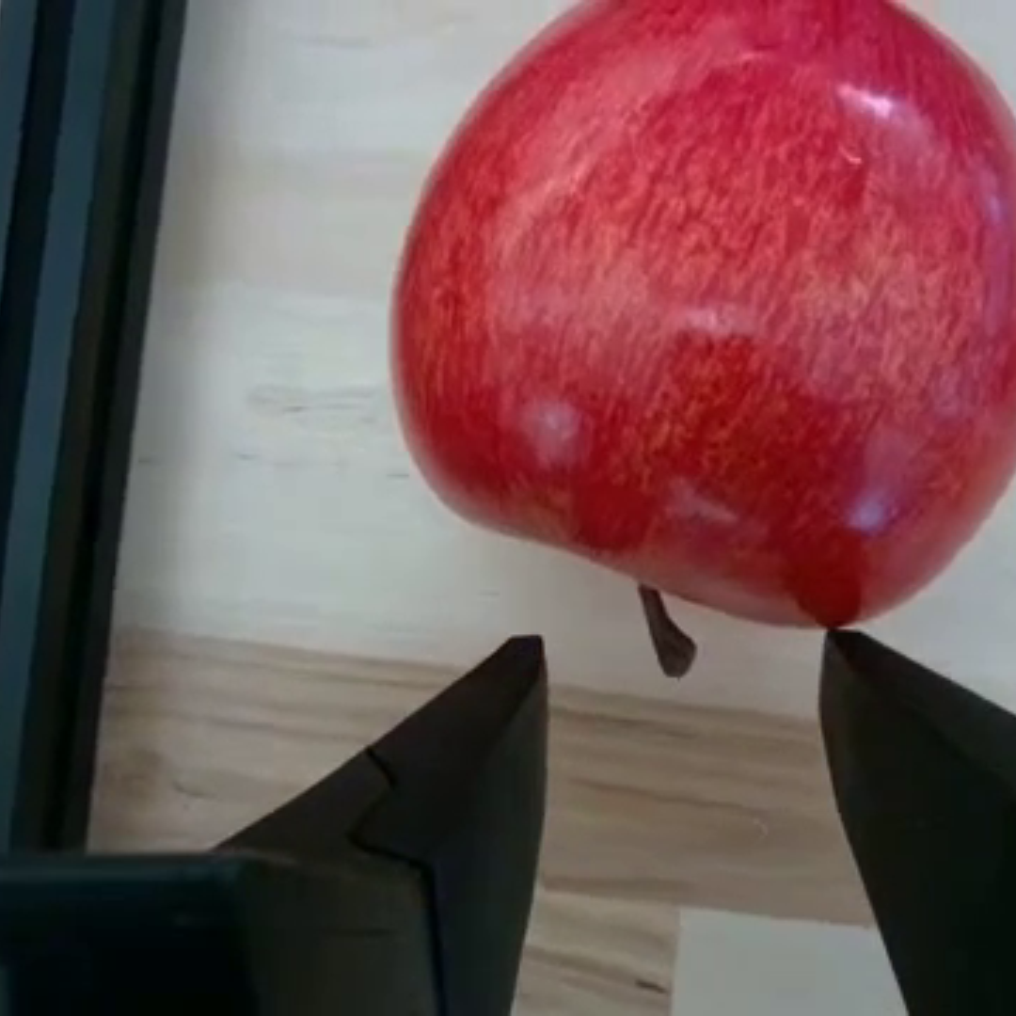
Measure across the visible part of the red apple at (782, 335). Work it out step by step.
True size: about 7.1 cm
Endpoints: (475, 100), (997, 500)
Apparent size = sqrt((997 - 475)^2 + (500 - 100)^2) = 658 px
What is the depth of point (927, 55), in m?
0.090
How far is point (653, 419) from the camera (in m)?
0.086
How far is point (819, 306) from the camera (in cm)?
8.4
